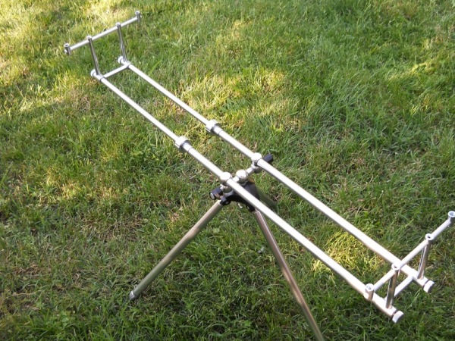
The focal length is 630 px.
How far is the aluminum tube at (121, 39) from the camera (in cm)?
214.6
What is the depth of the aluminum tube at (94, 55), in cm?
210.0
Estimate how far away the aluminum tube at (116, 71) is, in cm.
217.3
